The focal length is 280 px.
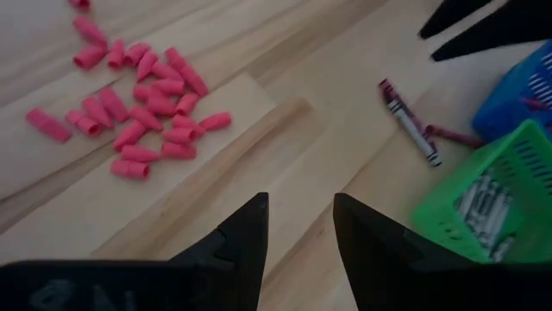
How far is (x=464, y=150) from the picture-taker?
0.303 meters

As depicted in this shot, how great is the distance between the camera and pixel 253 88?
24.4 centimetres

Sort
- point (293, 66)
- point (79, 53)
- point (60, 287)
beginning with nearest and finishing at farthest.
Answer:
point (60, 287) → point (79, 53) → point (293, 66)

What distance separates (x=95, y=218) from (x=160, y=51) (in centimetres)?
13.7

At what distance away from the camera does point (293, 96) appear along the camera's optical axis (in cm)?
25.5

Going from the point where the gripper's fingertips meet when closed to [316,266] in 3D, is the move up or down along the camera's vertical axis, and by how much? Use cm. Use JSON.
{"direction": "down", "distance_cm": 6.5}

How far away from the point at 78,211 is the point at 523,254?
0.373m

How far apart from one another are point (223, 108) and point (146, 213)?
100mm

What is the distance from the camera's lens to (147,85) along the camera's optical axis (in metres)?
0.214

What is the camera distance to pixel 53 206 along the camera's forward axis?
0.574ft

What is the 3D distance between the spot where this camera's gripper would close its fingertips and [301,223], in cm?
11.8

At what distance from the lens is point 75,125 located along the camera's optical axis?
0.191m

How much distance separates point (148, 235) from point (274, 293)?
9.7cm

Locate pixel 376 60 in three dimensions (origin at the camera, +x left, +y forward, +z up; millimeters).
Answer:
(-107, 301, 106)

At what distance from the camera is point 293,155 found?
23.7 cm

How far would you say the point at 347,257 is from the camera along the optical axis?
9.0 cm

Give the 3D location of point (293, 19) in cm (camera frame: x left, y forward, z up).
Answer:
(-1.6, 28.2, 14.0)

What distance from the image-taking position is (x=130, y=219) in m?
0.186

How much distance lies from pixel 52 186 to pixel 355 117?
246mm

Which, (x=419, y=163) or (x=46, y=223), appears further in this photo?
(x=419, y=163)

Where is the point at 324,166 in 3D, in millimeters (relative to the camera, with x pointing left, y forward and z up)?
(-41, 244, -7)

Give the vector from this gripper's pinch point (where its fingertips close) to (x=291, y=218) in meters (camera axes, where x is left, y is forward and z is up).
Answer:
(0.000, 0.111, -0.029)

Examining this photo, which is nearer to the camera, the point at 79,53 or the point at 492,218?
the point at 79,53

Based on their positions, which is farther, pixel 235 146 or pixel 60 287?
pixel 235 146

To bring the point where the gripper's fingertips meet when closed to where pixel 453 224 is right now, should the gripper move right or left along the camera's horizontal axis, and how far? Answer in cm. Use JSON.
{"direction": "right", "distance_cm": 12.1}

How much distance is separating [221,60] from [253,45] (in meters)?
0.036

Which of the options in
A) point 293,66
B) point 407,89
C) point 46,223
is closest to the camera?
point 46,223
